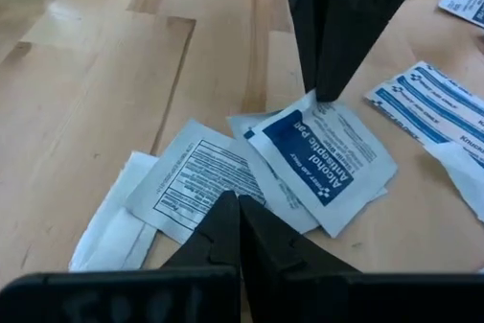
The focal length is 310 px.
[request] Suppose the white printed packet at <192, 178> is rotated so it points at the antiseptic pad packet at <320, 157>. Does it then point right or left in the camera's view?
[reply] Right
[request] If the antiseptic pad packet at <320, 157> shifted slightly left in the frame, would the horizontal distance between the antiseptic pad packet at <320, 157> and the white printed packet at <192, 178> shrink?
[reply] Yes
